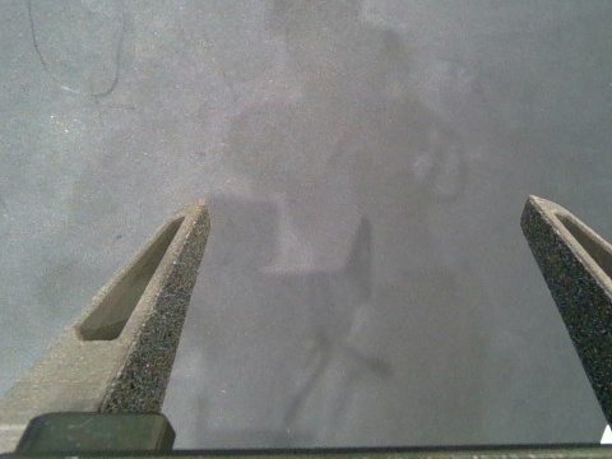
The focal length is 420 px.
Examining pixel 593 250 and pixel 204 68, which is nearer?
pixel 593 250

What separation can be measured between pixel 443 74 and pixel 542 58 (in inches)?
3.22

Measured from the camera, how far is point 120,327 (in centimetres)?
8.5

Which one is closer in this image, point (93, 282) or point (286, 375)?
point (93, 282)

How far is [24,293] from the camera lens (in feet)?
0.825

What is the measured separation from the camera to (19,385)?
2.76 inches

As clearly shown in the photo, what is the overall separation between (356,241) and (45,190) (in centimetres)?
19.1

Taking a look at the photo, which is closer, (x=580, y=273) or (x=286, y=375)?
(x=580, y=273)

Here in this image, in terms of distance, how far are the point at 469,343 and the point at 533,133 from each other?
0.165m

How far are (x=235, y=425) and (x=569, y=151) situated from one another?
1.034 ft

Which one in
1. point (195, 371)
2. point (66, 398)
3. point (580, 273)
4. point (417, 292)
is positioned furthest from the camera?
point (417, 292)

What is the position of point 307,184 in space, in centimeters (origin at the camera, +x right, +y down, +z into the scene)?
(0.2, -3.0, 27.3)

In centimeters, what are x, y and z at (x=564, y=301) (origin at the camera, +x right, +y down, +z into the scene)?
(6.5, 1.8, 9.9)

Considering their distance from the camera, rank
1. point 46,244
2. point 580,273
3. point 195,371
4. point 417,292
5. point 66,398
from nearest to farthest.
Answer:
1. point 66,398
2. point 580,273
3. point 46,244
4. point 195,371
5. point 417,292

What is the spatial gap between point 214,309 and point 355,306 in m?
0.094

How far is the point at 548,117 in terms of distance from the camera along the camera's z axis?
298 mm

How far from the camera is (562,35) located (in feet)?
0.964

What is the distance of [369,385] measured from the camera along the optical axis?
0.293 metres

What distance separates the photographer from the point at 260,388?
280 mm

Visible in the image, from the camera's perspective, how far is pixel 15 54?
240 mm

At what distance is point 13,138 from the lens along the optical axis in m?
0.243

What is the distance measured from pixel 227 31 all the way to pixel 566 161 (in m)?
0.262

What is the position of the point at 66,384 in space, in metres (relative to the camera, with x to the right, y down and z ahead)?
(-0.039, 0.025, 0.070)
